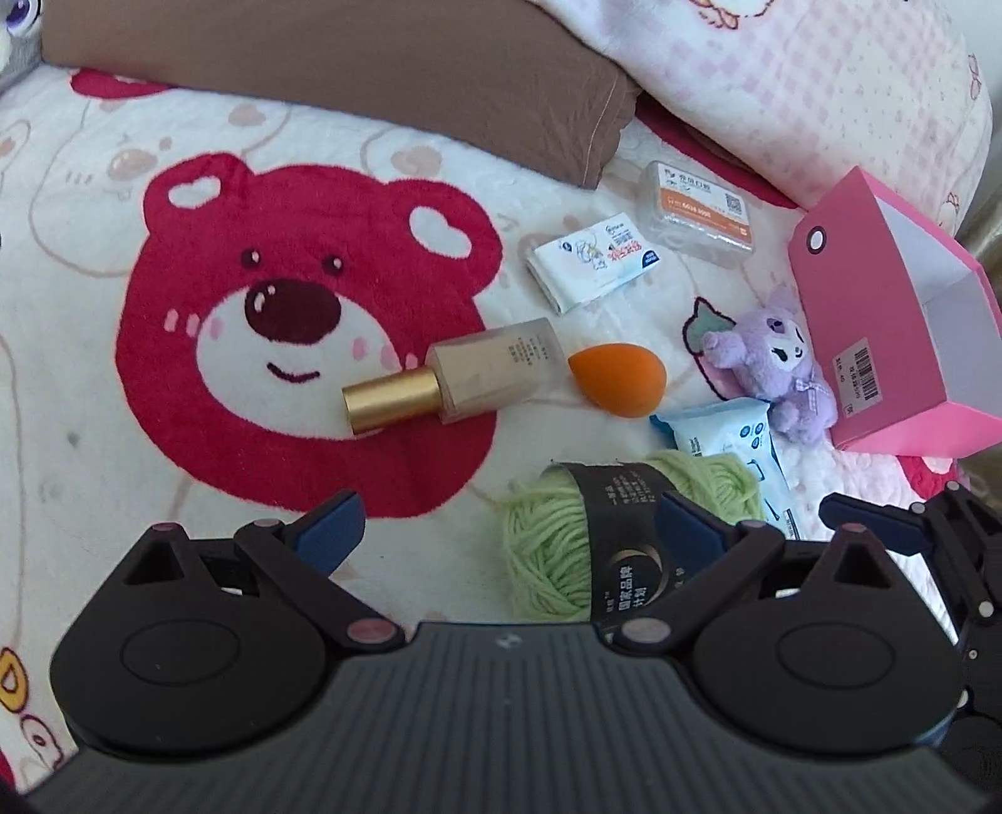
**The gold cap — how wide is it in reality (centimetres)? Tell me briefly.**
2.2 centimeters

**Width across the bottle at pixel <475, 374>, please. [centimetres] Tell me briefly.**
Best guess: 3.8 centimeters.

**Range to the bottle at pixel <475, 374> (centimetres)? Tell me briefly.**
Somewhere near 22.0 centimeters.

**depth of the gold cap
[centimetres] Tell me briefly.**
I'd estimate 21.0 centimeters.

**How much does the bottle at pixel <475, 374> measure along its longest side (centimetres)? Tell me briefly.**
Probably 10.9 centimeters.

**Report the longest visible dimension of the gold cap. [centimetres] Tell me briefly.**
That's around 4.4 centimeters.

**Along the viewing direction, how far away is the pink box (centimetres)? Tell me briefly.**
Looks like 23.3 centimeters.

